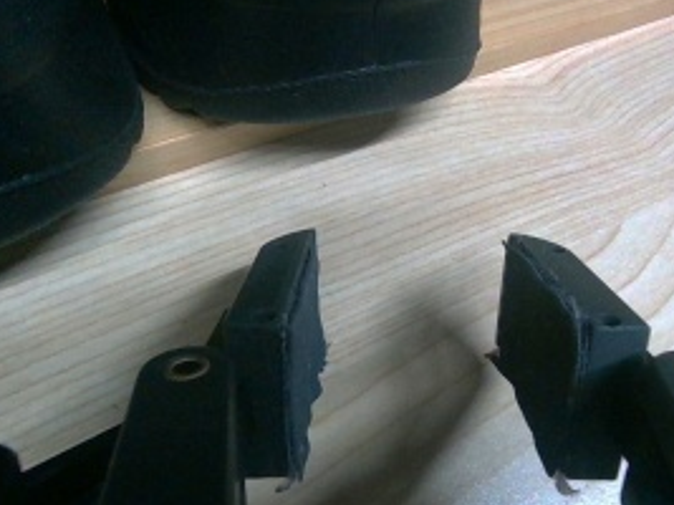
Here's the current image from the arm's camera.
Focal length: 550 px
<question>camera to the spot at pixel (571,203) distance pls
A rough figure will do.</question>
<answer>0.14 metres</answer>
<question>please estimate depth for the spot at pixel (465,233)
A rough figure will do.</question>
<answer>0.13 metres</answer>
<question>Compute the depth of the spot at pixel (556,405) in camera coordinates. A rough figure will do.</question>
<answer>0.07 metres</answer>
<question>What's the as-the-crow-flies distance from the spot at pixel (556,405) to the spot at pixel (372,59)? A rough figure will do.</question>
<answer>0.07 metres</answer>
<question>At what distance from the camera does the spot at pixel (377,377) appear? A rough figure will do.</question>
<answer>0.11 metres</answer>
